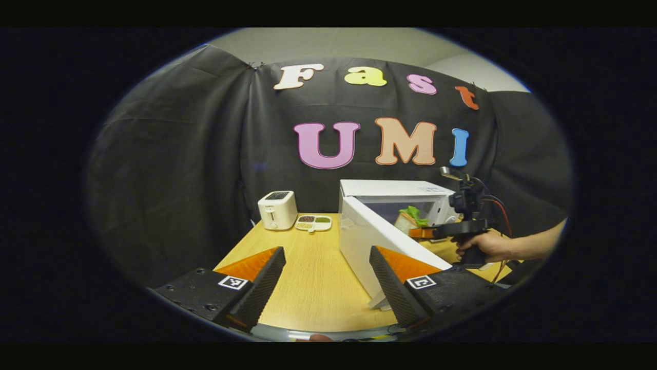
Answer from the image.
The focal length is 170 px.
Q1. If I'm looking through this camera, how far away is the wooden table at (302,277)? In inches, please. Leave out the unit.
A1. 15.7

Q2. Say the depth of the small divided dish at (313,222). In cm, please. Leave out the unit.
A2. 75.8

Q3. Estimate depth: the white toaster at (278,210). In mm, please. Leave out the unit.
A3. 626

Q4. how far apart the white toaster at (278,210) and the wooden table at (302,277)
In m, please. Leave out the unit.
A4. 0.321

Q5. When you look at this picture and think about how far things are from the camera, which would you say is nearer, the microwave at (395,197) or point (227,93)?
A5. microwave at (395,197)

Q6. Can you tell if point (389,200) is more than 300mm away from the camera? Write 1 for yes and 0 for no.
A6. 1

